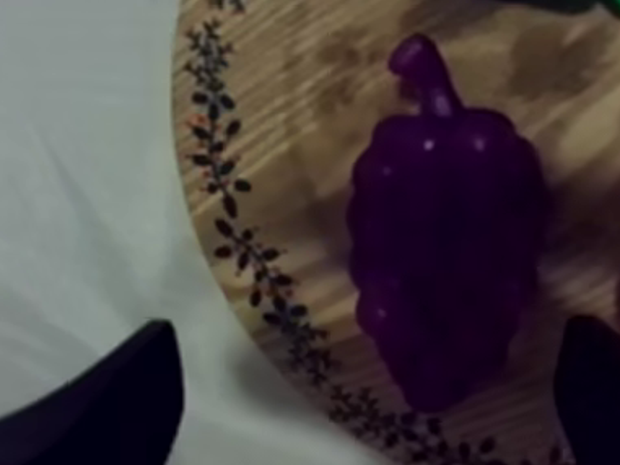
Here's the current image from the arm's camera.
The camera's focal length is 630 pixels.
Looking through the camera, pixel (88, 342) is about 0.331 meters away.
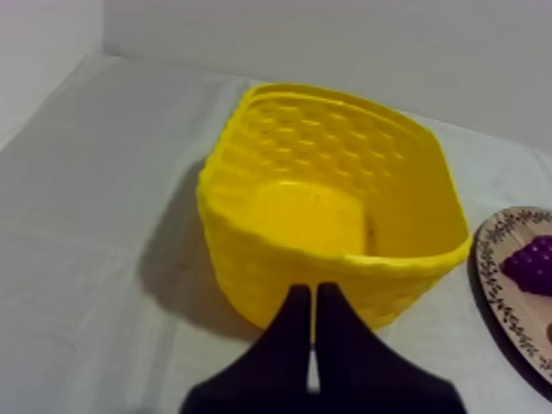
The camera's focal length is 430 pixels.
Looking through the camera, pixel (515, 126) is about 0.683 meters away.
